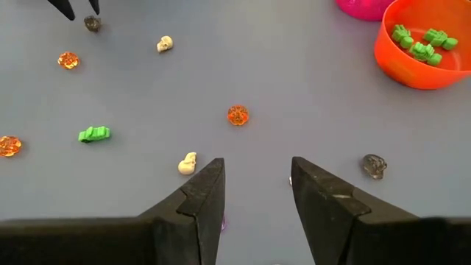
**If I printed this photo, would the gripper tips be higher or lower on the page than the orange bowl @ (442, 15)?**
lower

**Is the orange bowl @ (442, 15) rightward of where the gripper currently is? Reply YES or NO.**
YES

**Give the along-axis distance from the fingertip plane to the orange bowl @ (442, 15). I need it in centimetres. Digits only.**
22

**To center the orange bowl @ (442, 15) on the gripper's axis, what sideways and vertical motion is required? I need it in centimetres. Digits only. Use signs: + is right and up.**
[24, 9]

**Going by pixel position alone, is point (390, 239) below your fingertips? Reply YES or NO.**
YES

